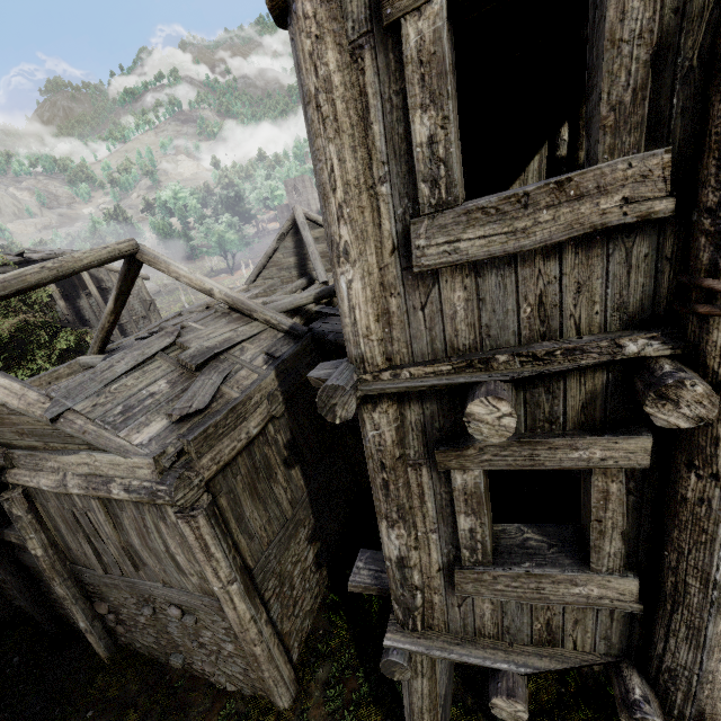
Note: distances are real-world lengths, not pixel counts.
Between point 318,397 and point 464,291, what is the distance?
124cm

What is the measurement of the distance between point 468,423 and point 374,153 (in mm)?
1768

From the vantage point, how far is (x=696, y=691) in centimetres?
257

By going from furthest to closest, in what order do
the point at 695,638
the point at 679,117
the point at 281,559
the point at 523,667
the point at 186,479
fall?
the point at 281,559
the point at 186,479
the point at 523,667
the point at 695,638
the point at 679,117

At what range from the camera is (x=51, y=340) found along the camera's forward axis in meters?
17.9

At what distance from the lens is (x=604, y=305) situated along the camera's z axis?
2.15 metres

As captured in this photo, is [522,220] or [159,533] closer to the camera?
[522,220]

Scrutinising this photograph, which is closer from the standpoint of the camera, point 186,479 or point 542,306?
point 542,306

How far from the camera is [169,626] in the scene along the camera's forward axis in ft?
24.6

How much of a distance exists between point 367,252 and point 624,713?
13.2ft

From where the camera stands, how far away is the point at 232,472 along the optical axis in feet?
21.2

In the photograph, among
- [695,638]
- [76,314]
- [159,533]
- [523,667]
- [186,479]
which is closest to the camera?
[695,638]

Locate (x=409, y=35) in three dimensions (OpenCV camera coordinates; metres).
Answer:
(0.26, -1.70, 1.89)

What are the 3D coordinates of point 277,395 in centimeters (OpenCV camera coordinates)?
(-176, 75, 765)

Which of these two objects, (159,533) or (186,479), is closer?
(186,479)

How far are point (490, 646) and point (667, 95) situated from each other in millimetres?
4234

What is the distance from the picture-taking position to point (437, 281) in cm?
239

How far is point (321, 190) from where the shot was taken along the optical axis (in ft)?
7.80

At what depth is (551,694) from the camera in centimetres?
602

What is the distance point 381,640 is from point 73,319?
89.3 feet

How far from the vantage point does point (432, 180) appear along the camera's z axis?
2127mm

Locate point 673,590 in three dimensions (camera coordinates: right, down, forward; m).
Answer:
(2.13, 1.57, 2.46)

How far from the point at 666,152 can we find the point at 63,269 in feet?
33.6
